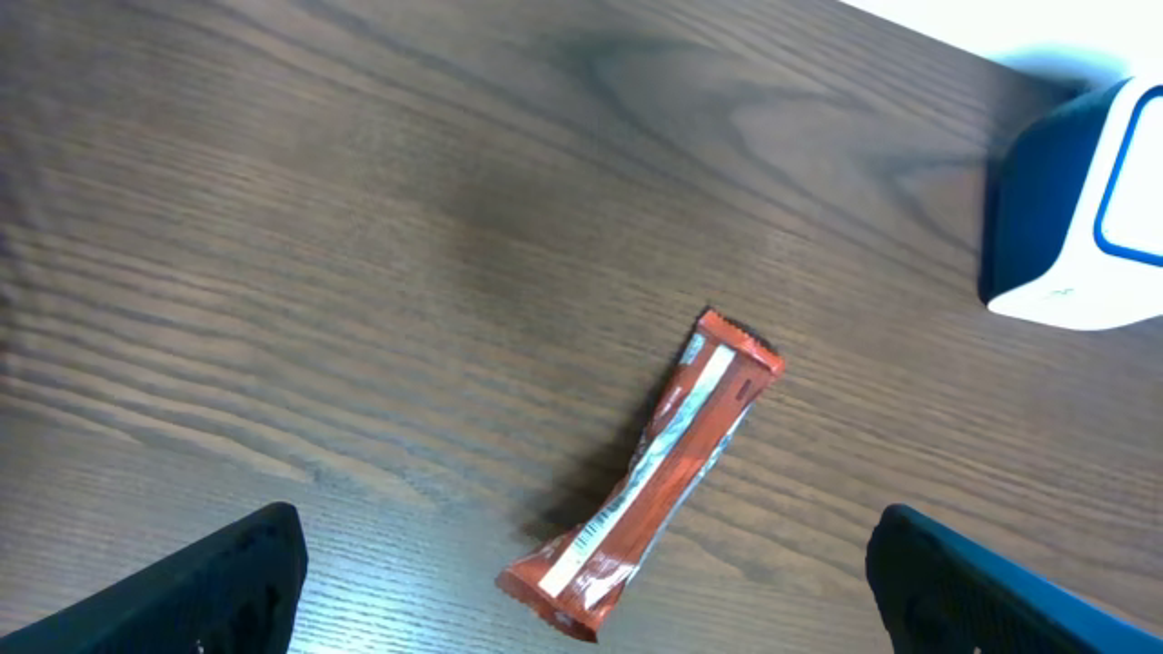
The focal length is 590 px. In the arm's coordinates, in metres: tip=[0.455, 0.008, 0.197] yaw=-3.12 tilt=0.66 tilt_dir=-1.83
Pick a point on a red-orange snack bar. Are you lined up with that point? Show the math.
Red-orange snack bar: at (567, 580)
Where the gripper would land, going straight down: (496, 463)
Error right in the picture ≈ 0.030 m
Error up in the picture ≈ -0.048 m
Picture right, in the arm's axes = (cos(yaw), sin(yaw)) = (cos(-3.12), sin(-3.12)) = (-1.000, -0.022)
Picture up, in the arm's axes = (-sin(yaw), cos(yaw)) = (0.022, -1.000)
Move = error right * picture right + error up * picture up = 0.030 * (-1.000, -0.022) + (-0.048) * (0.022, -1.000) = (-0.031, 0.047) m
Goal = tip + move = (0.455, 0.008) + (-0.031, 0.047) = (0.424, 0.055) m
Distance to move = sqrt((-0.031)^2 + 0.047^2) = 0.056 m
Lined up (within 0.02 m)? 0.056 >= 0.02, so no
